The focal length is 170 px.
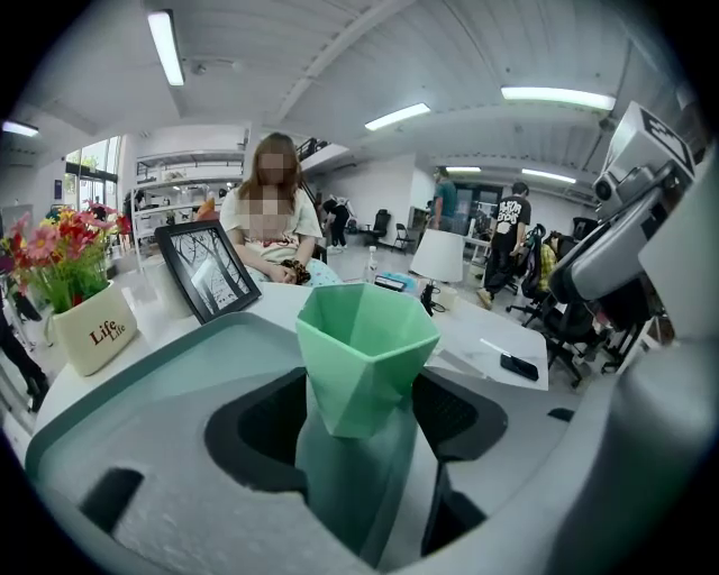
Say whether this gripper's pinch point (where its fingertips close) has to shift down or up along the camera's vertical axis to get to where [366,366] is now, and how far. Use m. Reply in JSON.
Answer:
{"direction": "up", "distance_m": 0.026}

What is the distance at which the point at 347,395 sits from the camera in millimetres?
69

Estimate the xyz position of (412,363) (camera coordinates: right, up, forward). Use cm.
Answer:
(2.2, -3.2, 6.6)

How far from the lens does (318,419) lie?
10.4 centimetres

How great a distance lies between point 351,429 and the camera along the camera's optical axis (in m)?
0.10

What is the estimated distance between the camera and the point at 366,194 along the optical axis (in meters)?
4.76

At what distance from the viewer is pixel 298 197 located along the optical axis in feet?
2.48

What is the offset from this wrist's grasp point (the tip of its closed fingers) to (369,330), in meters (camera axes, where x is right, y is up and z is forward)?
(-0.002, 0.023, 0.004)

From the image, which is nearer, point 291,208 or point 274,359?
point 274,359

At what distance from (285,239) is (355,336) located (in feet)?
2.41

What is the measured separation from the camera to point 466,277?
290.3cm

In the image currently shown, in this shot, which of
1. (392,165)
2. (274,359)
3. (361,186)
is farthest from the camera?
(361,186)

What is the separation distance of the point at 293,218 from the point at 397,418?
828 millimetres

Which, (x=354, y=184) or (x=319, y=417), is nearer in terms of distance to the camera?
(x=319, y=417)

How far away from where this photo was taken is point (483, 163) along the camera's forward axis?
10.071 feet

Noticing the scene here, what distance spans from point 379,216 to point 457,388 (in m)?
5.08

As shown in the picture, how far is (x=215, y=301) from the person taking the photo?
0.19 metres

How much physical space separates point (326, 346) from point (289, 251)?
2.471 ft

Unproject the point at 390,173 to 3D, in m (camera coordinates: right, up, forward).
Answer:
(0.845, 3.152, 4.153)

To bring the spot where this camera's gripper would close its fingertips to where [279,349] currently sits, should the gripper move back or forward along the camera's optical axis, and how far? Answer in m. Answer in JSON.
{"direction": "forward", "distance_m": 0.056}

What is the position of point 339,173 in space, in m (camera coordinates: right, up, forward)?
(-0.674, 3.838, 5.084)

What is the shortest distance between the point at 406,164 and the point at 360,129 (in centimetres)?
157.2

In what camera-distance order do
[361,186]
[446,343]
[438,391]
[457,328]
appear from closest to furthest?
[438,391] → [446,343] → [457,328] → [361,186]

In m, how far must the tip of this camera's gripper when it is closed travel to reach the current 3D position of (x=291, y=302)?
0.20

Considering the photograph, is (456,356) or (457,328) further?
(457,328)

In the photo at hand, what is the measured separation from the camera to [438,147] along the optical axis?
3236mm

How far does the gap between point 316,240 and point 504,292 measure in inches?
129.11
